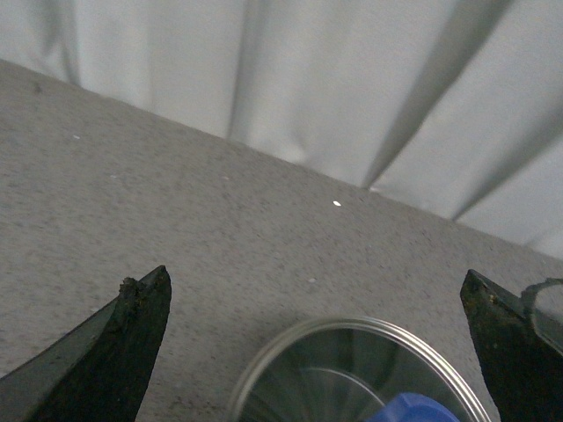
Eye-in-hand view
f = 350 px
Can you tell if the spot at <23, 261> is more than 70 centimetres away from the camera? no
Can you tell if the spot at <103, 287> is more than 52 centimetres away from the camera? no
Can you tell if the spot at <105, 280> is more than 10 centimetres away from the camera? yes
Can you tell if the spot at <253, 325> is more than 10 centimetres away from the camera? yes
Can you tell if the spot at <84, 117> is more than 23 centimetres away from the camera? yes
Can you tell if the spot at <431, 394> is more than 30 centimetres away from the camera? no
